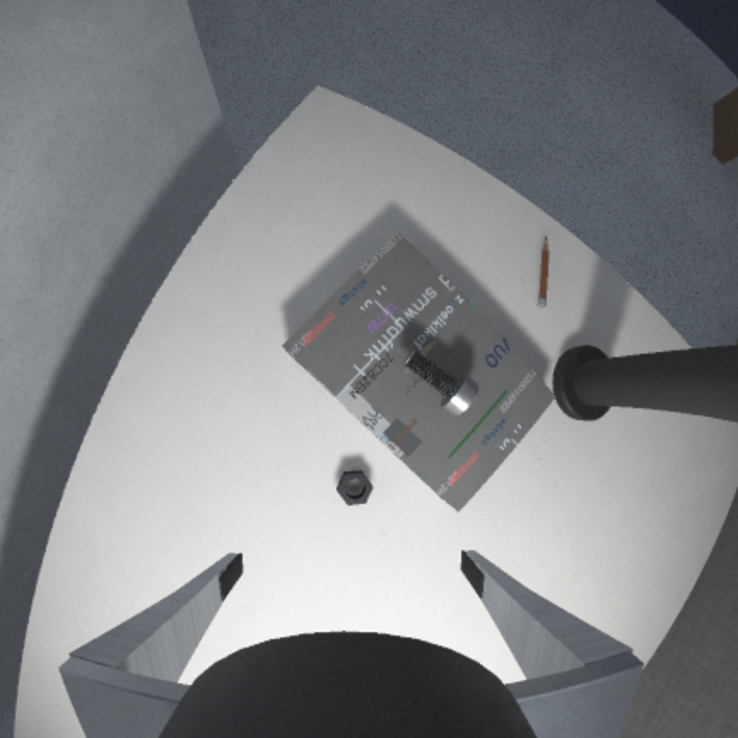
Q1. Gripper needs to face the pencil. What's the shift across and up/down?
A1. right by 22.3 cm and up by 22.1 cm

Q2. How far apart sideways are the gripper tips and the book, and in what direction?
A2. right by 3.8 cm

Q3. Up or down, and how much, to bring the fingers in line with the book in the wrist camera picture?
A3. up by 7.5 cm

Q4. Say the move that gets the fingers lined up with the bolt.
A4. right by 8.9 cm and up by 8.2 cm

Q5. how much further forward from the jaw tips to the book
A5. 22.7 cm

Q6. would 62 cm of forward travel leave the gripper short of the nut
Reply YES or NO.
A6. NO

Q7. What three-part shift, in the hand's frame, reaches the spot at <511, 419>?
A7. right by 16.2 cm, up by 5.4 cm and forward by 23.8 cm

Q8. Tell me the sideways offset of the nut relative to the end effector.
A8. right by 0.8 cm

